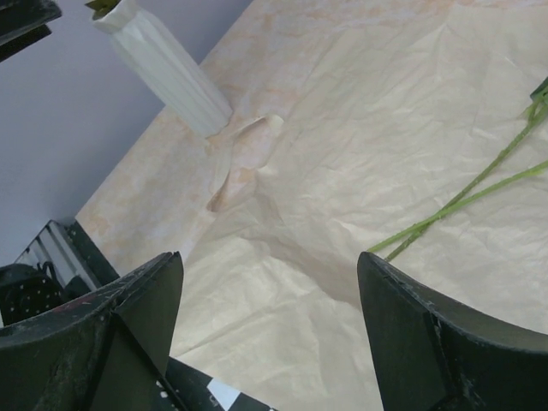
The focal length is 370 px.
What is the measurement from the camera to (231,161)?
0.59 metres

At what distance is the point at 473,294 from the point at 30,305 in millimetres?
508

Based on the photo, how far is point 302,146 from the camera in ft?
1.73

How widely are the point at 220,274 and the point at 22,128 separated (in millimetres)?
521

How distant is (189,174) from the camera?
0.63 metres

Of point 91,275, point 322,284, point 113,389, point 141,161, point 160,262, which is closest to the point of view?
point 113,389

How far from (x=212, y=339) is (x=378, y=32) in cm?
49.9

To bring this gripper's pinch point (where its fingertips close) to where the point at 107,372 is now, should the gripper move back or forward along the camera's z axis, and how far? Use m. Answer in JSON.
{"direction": "back", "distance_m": 0.066}

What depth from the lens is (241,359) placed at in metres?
0.35

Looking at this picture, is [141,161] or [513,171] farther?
[141,161]

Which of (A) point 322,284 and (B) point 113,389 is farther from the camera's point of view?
(A) point 322,284

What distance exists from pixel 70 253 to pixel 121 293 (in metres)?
0.67

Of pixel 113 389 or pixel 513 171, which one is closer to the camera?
pixel 113 389

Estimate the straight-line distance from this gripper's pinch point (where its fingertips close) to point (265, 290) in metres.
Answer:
0.25

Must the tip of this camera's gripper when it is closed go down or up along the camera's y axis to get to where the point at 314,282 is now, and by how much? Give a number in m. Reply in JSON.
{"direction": "down", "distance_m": 0.056}

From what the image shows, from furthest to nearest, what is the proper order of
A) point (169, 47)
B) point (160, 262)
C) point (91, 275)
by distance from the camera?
point (91, 275) > point (169, 47) > point (160, 262)

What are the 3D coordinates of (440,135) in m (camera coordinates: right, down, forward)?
(0.195, -0.082, 0.431)

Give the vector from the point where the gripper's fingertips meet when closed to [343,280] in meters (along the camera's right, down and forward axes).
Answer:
(0.075, 0.056, 0.235)

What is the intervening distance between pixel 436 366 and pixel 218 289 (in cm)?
35.5

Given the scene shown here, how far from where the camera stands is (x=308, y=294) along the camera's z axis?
36.6 centimetres

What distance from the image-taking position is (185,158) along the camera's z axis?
65.2cm

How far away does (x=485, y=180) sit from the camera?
38.0cm

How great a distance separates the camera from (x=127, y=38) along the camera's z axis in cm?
48.9

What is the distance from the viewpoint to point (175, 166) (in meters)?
0.65

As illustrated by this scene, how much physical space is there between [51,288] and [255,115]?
1.289ft

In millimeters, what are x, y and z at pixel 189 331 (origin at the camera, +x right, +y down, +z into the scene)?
(-91, 136, 397)

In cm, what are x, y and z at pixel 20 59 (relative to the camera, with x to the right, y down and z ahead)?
(-43.5, -25.1, 63.4)
